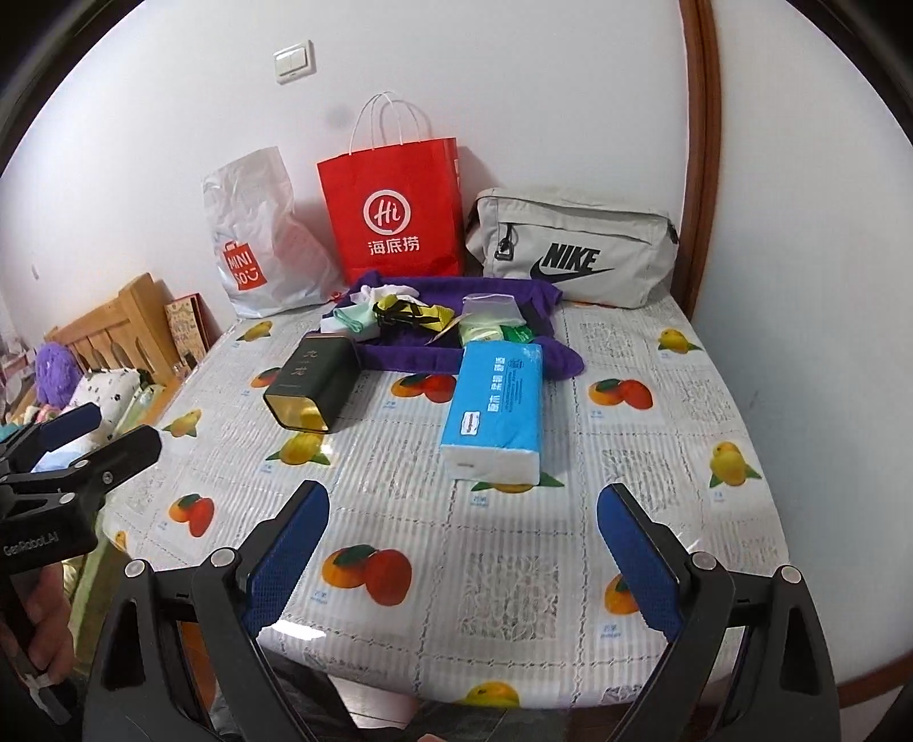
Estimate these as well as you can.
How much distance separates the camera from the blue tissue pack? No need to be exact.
31 cm

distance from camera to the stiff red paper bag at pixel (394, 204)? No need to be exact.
54 cm

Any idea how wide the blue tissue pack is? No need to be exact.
9 cm

